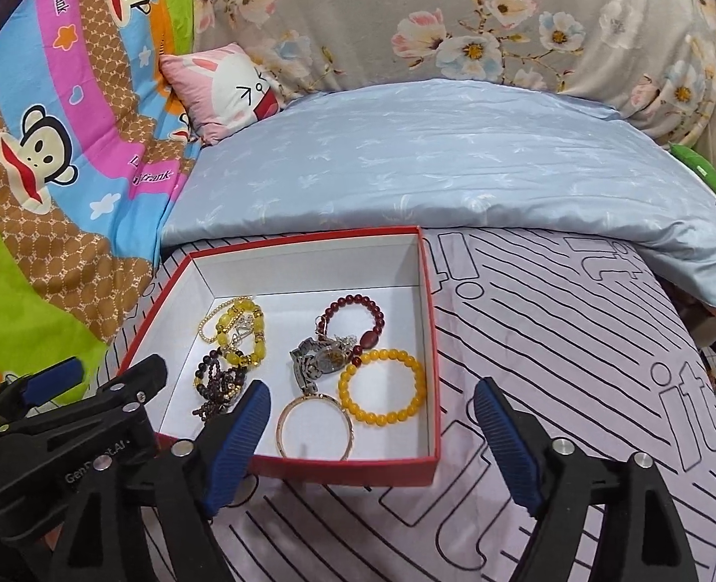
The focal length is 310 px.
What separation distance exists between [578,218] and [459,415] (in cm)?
28.0

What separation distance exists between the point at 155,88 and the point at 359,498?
961mm

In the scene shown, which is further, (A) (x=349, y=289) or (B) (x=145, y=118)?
(B) (x=145, y=118)

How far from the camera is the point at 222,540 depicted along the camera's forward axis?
0.14m

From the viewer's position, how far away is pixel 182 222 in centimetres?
40.2

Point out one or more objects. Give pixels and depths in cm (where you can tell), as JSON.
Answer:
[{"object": "dark purple bead strand", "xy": [218, 383]}, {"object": "thin gold bangle", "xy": [315, 428]}, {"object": "orange bead bracelet", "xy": [383, 386]}, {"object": "dark red bead bracelet", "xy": [355, 313]}, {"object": "light blue pillow", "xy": [446, 163], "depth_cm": 40.6}, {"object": "yellow chunky bead bracelet", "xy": [240, 333]}]

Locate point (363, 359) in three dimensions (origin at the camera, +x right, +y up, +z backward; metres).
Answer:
(0.004, -0.051, -0.231)

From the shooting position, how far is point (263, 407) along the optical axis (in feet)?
0.36

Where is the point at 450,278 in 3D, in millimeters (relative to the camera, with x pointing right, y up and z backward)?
(88, 12, -286)

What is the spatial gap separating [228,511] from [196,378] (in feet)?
0.39

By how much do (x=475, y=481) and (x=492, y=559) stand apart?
0.180ft

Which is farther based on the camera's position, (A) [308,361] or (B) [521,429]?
(A) [308,361]

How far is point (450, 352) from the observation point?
22.8 centimetres

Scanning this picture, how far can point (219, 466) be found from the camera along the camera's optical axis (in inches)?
2.74

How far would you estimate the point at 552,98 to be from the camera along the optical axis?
73.0 centimetres

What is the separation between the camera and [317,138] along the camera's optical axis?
0.57 m

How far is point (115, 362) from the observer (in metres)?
0.27

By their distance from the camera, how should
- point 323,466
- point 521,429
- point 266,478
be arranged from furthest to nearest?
point 266,478
point 323,466
point 521,429
